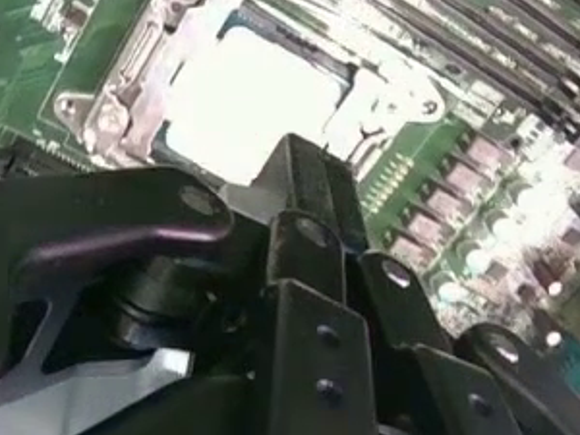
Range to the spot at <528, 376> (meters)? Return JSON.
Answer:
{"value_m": 0.114}
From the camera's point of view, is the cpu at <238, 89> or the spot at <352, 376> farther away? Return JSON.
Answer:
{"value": "cpu at <238, 89>"}
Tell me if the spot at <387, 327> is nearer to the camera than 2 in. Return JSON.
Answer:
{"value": false}
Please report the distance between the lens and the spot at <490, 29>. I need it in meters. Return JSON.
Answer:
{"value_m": 0.230}
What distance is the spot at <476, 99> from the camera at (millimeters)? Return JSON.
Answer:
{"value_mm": 243}
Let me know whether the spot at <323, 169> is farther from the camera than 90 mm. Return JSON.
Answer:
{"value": true}
